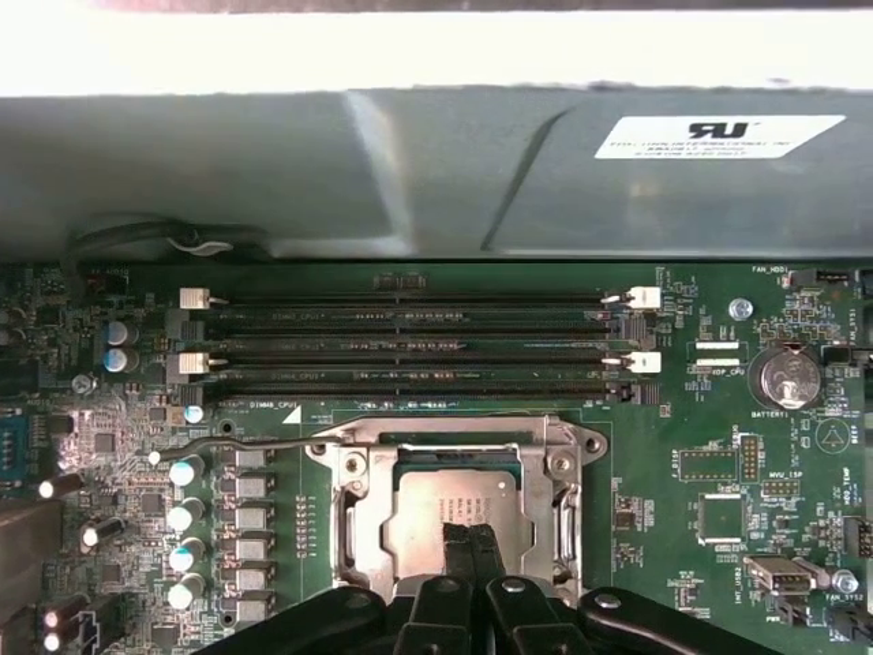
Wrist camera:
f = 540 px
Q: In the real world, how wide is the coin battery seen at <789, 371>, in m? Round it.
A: roughly 0.02 m
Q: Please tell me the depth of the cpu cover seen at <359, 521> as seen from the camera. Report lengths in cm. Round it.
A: roughly 18 cm
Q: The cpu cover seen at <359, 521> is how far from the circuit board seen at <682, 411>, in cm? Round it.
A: roughly 12 cm
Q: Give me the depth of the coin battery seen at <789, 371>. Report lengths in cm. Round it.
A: roughly 18 cm
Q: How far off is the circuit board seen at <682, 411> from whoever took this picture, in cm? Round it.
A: roughly 19 cm
